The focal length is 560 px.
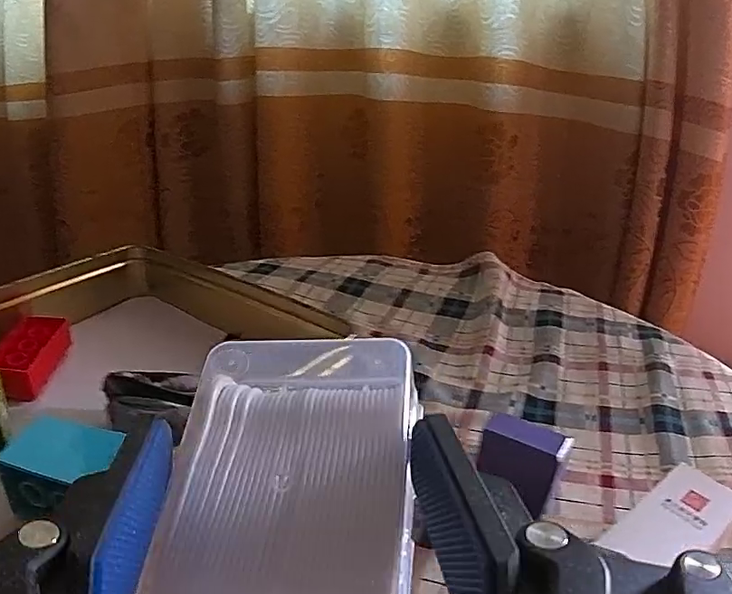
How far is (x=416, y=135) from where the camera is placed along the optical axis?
68.3 centimetres

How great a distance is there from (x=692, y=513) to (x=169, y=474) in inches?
8.18

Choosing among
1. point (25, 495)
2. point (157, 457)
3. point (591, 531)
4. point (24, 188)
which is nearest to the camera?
point (157, 457)

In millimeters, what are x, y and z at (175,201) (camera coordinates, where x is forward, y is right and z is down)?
(797, -287, -146)

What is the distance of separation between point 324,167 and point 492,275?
14.79 inches

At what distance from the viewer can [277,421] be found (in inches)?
4.94

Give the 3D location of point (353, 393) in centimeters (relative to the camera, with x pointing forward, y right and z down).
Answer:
(13.1, -0.3, 2.3)

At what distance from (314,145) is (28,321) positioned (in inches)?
19.72

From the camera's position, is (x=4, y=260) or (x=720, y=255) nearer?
(x=720, y=255)

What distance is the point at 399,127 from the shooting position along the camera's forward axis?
0.674 meters

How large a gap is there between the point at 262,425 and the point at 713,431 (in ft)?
0.912

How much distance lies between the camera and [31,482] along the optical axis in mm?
181

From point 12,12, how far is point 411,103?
27.61 inches

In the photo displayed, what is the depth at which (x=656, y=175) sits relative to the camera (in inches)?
23.05

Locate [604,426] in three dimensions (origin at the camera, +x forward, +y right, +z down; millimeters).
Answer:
(294, 139, 74)

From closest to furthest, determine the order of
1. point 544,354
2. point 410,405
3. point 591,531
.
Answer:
point 410,405, point 591,531, point 544,354

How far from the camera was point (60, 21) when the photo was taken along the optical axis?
0.618 m

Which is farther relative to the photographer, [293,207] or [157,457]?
[293,207]

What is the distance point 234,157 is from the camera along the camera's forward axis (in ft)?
2.408

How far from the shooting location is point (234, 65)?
685 millimetres

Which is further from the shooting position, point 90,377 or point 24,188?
point 24,188

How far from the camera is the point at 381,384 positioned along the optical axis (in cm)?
13.3

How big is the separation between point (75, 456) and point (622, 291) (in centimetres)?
64.2
